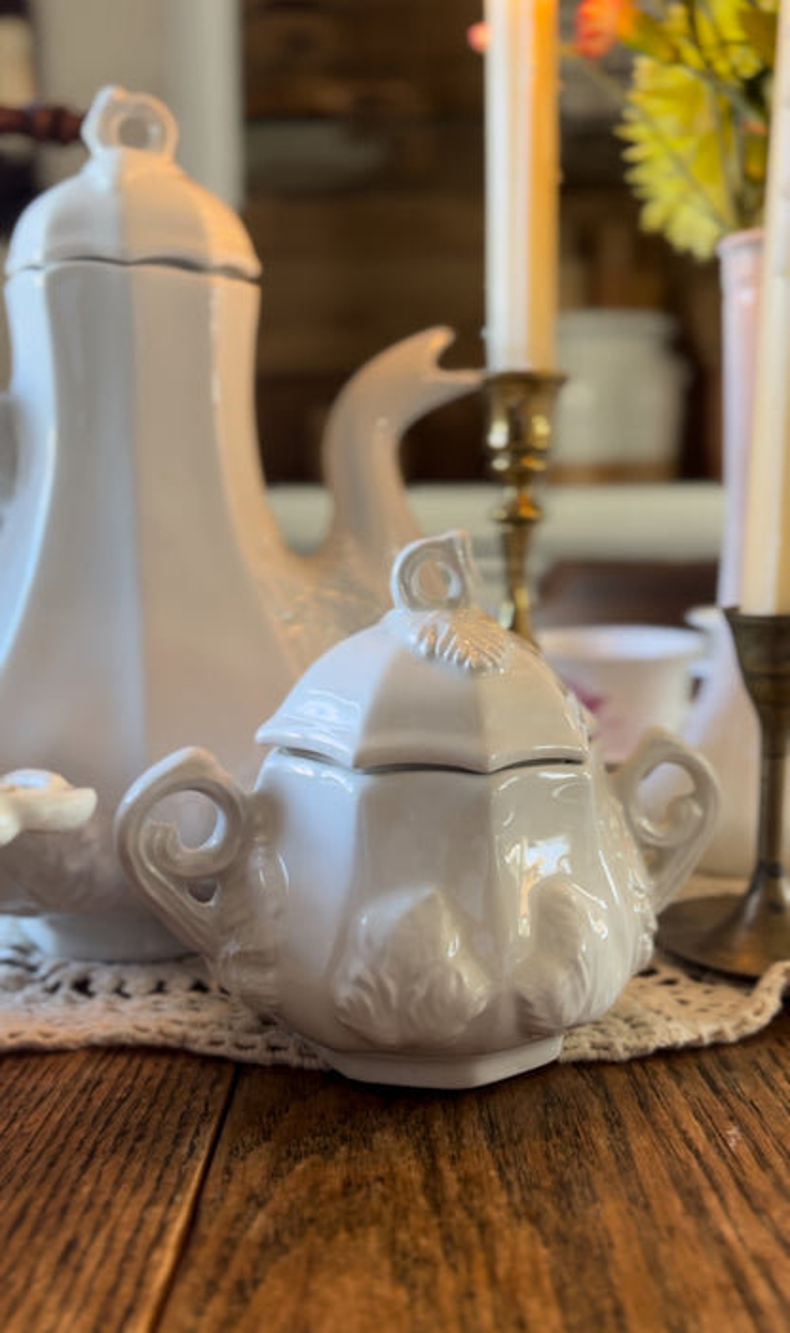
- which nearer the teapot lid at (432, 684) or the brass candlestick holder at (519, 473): the teapot lid
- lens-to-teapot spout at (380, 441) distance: 26.5 in
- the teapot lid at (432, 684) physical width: 3.3 in
